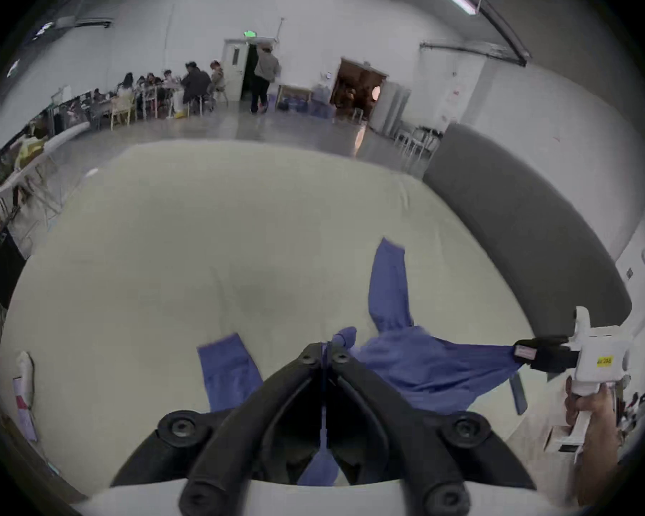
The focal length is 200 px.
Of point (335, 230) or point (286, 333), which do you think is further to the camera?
point (335, 230)

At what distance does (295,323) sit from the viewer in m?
0.377

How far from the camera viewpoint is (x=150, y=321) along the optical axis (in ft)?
0.930

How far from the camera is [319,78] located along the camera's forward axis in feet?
14.580

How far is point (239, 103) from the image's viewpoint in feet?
14.968

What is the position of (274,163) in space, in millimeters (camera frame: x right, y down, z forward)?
(-212, -422, 825)

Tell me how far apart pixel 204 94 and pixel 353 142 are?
3.279 metres

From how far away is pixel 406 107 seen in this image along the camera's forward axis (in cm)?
469.5

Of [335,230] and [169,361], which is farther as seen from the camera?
[335,230]

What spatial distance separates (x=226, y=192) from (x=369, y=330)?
588 mm

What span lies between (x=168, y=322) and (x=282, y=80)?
6746 mm

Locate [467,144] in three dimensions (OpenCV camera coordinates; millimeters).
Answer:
(907, -701, 924)

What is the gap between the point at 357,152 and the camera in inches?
124.95

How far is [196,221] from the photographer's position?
48.0 cm

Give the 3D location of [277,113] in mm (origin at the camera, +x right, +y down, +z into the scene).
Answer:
(-1133, -3656, 4218)

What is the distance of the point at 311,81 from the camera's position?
4.489 meters

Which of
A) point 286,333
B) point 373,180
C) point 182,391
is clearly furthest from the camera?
point 373,180

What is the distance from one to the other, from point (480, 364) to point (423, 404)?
22.5cm

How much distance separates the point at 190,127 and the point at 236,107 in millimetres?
2460

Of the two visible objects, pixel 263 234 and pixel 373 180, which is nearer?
pixel 263 234

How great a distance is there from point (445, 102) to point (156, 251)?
873.5 cm

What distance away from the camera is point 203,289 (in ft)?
1.200

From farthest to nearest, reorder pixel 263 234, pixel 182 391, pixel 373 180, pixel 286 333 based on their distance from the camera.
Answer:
pixel 373 180 > pixel 263 234 > pixel 286 333 > pixel 182 391
